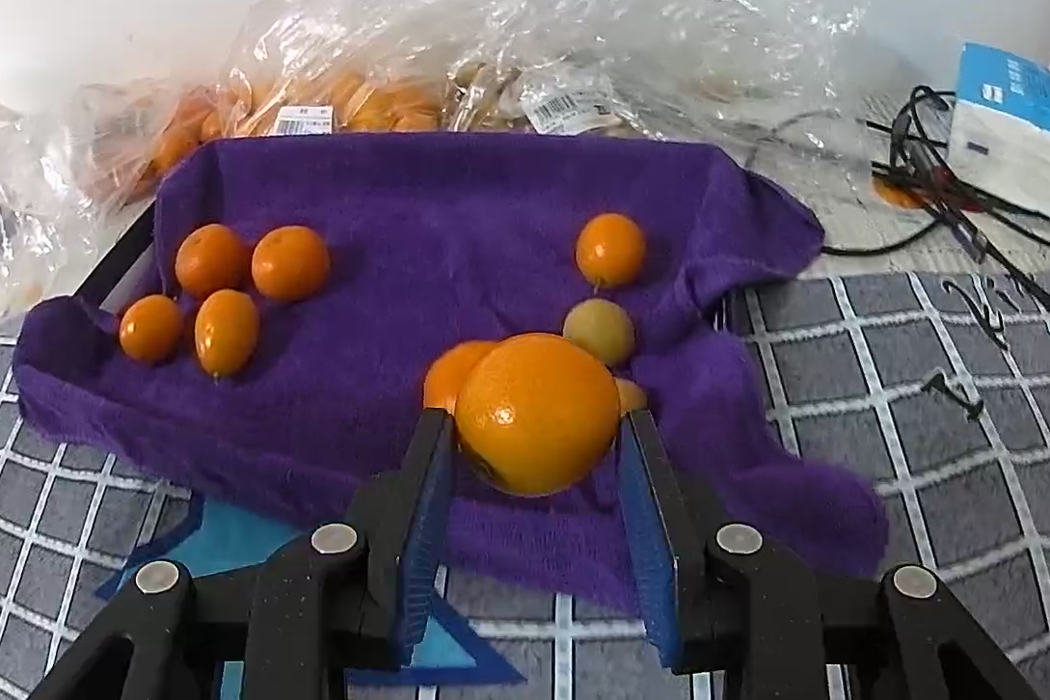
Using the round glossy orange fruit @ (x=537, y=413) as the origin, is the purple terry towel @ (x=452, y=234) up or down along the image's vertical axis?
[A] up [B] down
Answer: A
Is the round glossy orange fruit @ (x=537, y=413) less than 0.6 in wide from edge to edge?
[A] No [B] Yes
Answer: A
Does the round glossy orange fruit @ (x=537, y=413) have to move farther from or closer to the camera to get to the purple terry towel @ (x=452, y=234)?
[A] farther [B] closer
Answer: A
